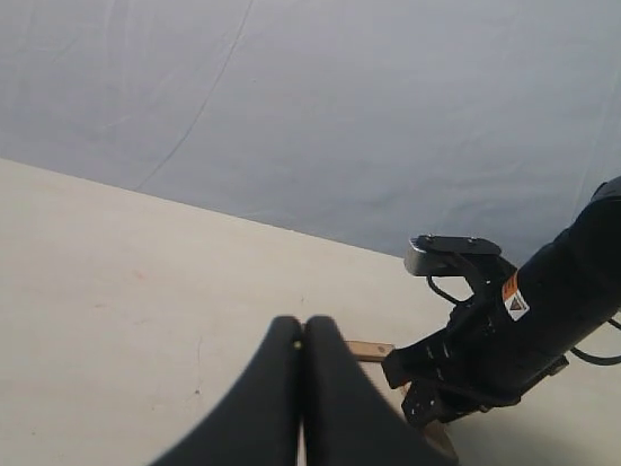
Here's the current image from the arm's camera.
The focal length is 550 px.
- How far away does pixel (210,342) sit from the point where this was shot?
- 48 centimetres.
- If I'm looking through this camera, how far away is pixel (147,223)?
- 64 centimetres.
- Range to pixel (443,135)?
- 89 centimetres.
